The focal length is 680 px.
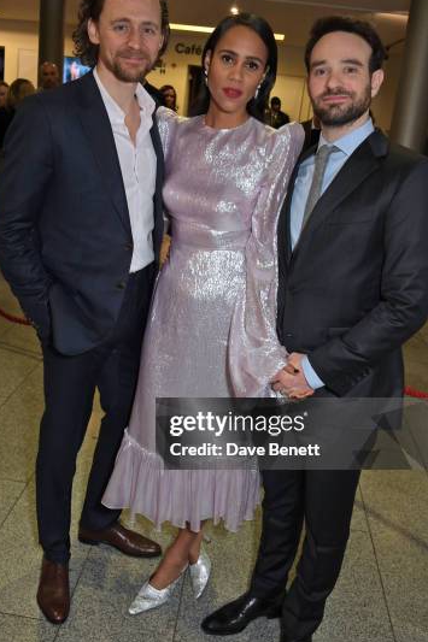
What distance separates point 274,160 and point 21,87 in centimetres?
576

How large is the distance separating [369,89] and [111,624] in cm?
191

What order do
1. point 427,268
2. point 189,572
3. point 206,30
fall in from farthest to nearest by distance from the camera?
point 206,30
point 189,572
point 427,268

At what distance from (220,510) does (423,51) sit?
6.90m

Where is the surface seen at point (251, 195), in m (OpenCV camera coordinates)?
(0.12, -0.39, 2.08)

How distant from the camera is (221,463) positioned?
2.29 metres

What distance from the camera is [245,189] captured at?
209 cm

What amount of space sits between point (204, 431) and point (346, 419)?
1.74ft

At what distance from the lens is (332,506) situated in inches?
79.3

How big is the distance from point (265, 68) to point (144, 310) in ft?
2.94

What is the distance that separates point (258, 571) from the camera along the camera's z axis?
2.35 meters

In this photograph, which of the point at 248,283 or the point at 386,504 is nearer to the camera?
the point at 248,283

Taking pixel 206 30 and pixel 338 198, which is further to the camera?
pixel 206 30

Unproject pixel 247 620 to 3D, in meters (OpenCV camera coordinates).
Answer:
(0.12, 1.04, 2.35)

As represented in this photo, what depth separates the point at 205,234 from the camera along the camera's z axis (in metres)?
2.12

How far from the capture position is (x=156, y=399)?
2244 mm

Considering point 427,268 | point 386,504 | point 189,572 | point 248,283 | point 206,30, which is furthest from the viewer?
point 206,30

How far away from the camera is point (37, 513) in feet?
7.89

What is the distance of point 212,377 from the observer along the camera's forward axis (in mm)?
2204

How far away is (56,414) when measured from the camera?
2279 mm

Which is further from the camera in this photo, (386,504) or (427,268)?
(386,504)

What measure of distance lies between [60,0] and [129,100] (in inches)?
356

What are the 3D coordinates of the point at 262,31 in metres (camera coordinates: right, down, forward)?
(0.15, -0.91, 2.10)
